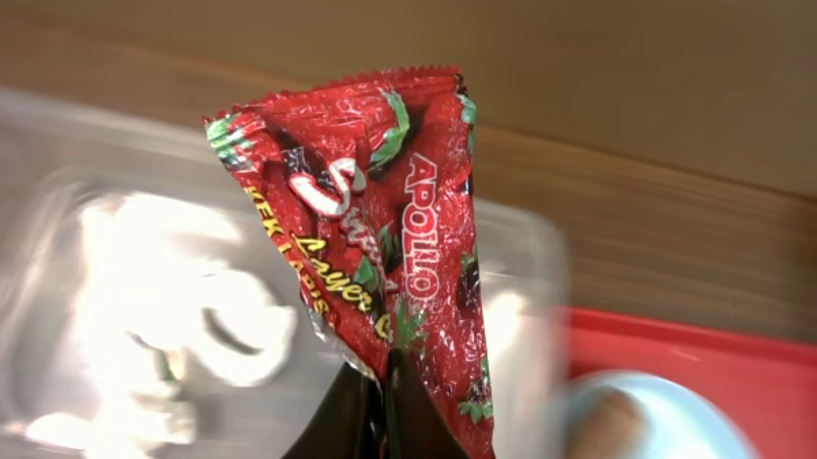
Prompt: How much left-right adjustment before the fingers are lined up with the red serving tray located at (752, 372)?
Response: Right 281 millimetres

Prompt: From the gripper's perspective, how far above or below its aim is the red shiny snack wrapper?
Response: Up 43 millimetres

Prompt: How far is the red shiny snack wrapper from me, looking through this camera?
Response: 93 millimetres

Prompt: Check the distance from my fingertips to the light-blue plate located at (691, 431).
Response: 324 millimetres

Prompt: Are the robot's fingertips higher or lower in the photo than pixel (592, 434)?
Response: Higher

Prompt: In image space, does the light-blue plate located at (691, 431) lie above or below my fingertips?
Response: Below

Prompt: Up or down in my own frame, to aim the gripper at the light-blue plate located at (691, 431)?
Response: Down

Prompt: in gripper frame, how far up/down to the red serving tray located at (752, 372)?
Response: Down 181 millimetres

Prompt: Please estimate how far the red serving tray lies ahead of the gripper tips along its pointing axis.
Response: 175 millimetres

